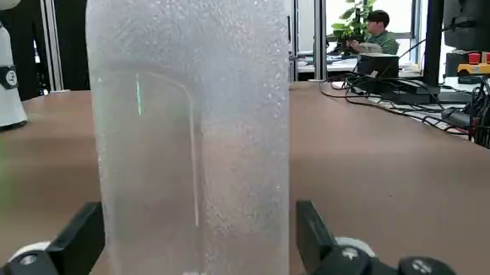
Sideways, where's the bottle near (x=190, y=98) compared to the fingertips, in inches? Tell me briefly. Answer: It comes to 0.1 inches left.
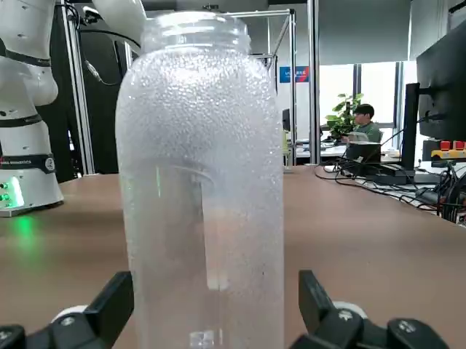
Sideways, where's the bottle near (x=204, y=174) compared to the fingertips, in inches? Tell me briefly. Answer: It comes to 0.2 inches left.
